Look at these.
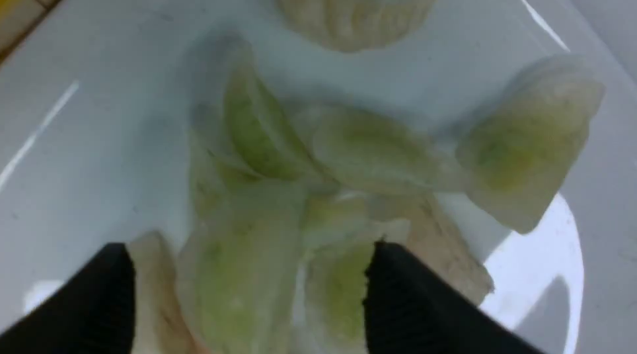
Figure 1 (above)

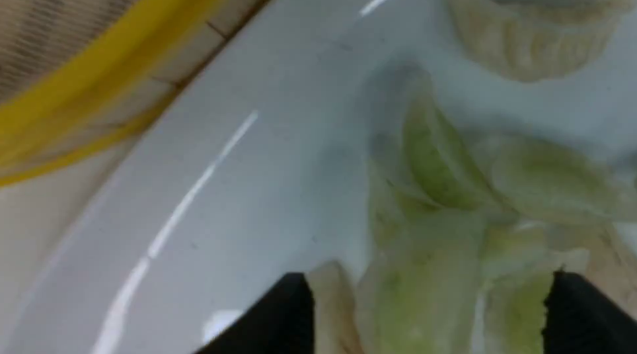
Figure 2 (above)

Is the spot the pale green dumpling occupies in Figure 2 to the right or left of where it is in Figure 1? Right.
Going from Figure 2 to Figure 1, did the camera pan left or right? Right.
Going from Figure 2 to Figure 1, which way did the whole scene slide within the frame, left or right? Left.
